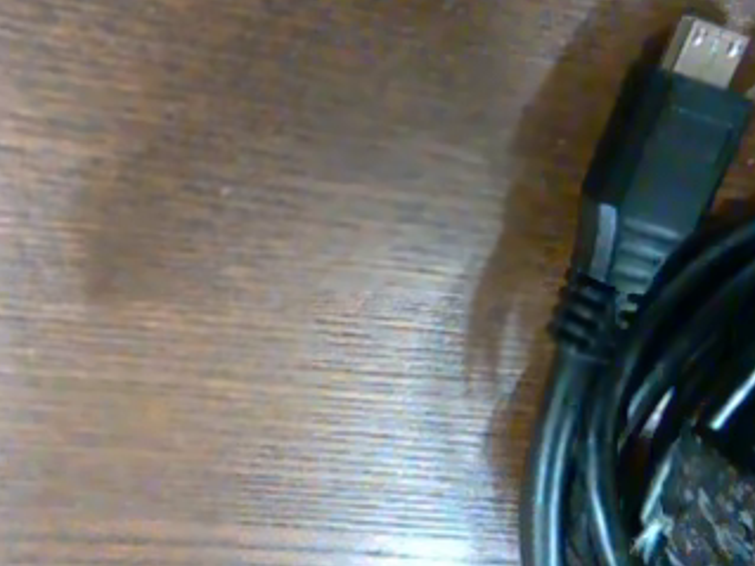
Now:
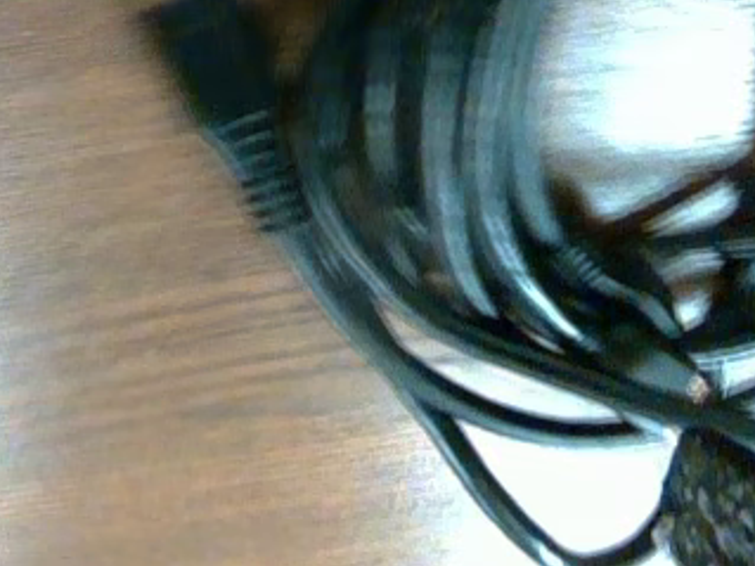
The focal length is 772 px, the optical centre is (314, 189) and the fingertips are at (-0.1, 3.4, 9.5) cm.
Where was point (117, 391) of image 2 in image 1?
out of view
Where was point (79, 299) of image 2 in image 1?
[53, 509]
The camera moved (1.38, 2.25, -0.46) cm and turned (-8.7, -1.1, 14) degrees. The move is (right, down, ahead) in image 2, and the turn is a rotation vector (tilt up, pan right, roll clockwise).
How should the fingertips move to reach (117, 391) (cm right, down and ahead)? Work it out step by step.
In image 1: out of view, so can't triangulate
Estimated depth ≈ 15.6 cm
Right of the camera = (x - centre x) * depth / focal length = (117 - 314) * 15.6 / 772 = -4.0 cm
Down from the camera = (y - centre y) * depth / focal length = (391 - 189) * 15.6 / 772 = 4.1 cm
From the fingertips = (right, down, depth) - fingertips = (-4.0, 4.1, 15.6) - (-0.1, 3.4, 9.5) = (-3.9, 0.7, 6.1) cm
Between the fingers? no
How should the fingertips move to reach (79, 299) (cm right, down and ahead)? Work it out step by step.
In image 1: (53, 509)
Lens distortion: small
Without the rotation = (53, 509) rotated by (8.7, 1.1, -14) degrees = (149, 426)
Disparity in y = 426 - 299 = 127 px
Pixels from centre = 426 - 189 = 237 px
Depth = (focal length * move down - pixels from centre * move ahead) / disparity = (772 * 2.25 - 237 * (-0.46)) / 127 = (1737 - (-109.02)) / 127 = 1846.02 / 127 = 14.5 cm
Right of the camera = (x - centre x) * depth / focal length = (79 - 314) * 14.5 / 772 = -4.4 cm
Down from the camera = (y - centre y) * depth / focal length = (299 - 189) * 14.5 / 772 = 2.1 cm
From the fingertips = (right, down, depth) - fingertips = (-4.4, 2.1, 14.5) - (-0.1, 3.4, 9.5) = (-4.3, -1.3, 5.0) cm
Between the fingers? no
